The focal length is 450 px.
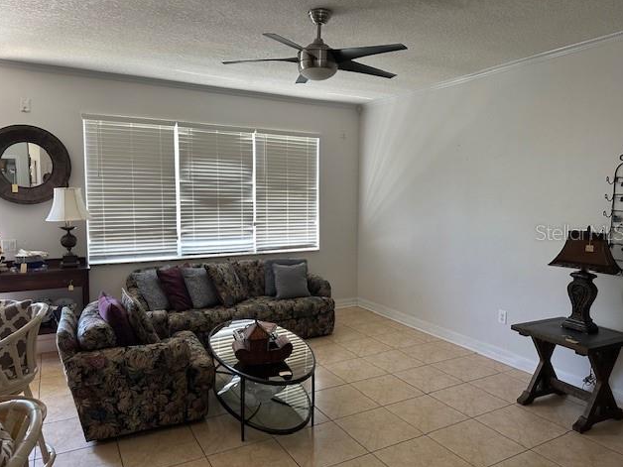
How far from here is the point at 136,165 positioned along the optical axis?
15.4 feet

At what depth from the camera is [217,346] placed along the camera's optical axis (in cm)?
322

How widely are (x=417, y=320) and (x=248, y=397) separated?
8.32 feet

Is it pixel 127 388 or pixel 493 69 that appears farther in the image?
pixel 493 69

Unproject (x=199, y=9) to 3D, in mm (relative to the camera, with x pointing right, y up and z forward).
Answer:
(-703, 1412, 2821)

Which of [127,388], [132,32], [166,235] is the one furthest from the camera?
[166,235]

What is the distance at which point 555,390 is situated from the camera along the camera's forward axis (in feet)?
11.1

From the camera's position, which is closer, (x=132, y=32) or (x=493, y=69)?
(x=132, y=32)

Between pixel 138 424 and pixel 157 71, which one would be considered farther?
pixel 157 71

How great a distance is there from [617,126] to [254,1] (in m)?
2.70

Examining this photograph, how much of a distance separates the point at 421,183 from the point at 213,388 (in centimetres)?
312

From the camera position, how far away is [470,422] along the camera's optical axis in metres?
3.06

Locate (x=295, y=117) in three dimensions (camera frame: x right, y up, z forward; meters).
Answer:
(-0.20, 1.44, 5.56)

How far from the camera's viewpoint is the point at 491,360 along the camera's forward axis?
13.8 ft

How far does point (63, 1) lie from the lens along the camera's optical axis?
2730mm

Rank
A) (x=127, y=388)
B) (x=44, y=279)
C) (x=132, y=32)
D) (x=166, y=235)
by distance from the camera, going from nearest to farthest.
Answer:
(x=127, y=388)
(x=132, y=32)
(x=44, y=279)
(x=166, y=235)

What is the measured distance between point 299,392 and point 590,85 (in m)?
3.22

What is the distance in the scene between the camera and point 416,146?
5.07 m

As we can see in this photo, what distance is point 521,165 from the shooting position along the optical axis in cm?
394

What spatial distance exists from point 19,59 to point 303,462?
163 inches

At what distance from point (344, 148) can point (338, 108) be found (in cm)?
52

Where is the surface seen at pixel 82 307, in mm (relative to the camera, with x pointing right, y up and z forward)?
(-2217, -721, 4354)

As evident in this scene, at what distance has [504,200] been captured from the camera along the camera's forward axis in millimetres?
4105
